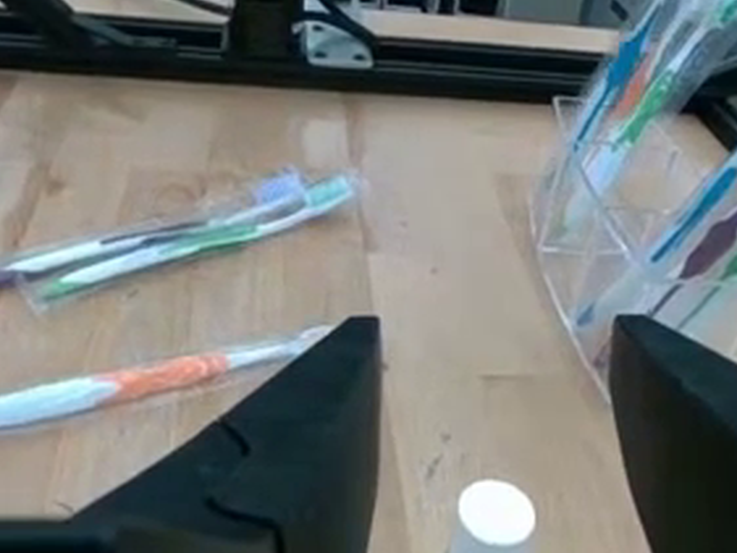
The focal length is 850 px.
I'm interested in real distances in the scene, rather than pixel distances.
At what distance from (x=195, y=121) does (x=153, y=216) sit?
0.119 meters

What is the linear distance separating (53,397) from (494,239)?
264 millimetres

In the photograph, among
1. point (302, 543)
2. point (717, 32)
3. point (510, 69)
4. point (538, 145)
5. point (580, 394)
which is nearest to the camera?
point (302, 543)

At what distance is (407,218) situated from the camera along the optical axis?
521 millimetres

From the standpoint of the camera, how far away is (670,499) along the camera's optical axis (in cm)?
8.8

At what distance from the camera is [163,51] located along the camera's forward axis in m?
0.622

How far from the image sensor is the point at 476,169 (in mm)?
580

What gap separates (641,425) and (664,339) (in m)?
0.010

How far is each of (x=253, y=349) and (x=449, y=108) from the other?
12.20 inches

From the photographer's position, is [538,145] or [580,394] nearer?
[580,394]

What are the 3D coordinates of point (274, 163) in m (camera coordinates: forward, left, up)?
(0.557, 0.061, 0.075)

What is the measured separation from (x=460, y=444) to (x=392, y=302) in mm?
100

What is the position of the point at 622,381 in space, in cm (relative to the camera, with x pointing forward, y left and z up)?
(10.2, -3.1, -1.2)

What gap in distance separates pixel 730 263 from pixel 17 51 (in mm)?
506

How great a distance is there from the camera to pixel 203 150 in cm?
55.9

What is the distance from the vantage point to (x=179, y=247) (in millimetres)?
465

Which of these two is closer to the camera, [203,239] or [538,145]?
[203,239]

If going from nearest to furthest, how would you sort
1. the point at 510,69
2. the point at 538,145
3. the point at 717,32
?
1. the point at 717,32
2. the point at 538,145
3. the point at 510,69

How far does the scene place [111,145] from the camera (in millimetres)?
552

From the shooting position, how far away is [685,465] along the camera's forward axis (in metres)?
0.084

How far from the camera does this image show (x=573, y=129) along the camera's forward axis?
19.59 inches

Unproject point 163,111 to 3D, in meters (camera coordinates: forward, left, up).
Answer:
(0.594, 0.143, 0.117)

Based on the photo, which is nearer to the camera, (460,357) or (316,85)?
(460,357)
